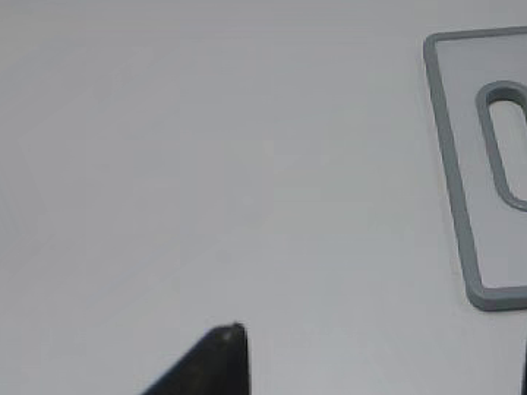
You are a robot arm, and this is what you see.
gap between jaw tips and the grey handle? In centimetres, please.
Approximately 38.6 centimetres
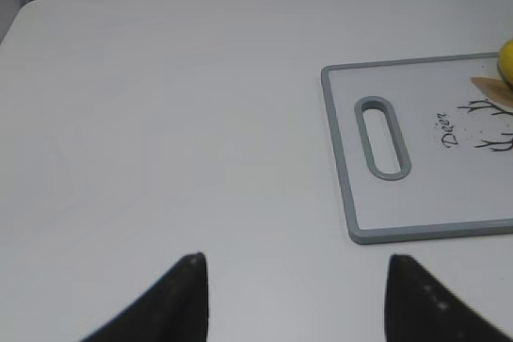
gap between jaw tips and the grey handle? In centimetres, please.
Approximately 38.6 centimetres
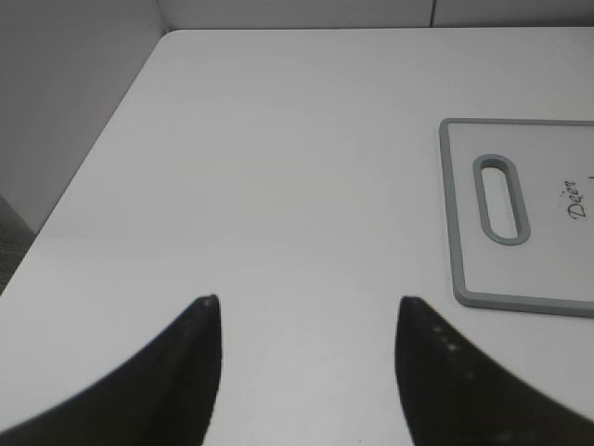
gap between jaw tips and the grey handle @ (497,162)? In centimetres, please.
Approximately 39.9 centimetres
